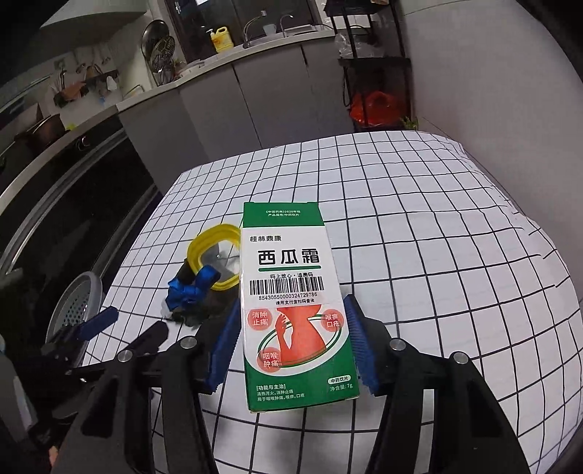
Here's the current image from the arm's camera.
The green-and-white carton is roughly 5 cm across.
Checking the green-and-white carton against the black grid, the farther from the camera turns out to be the black grid.
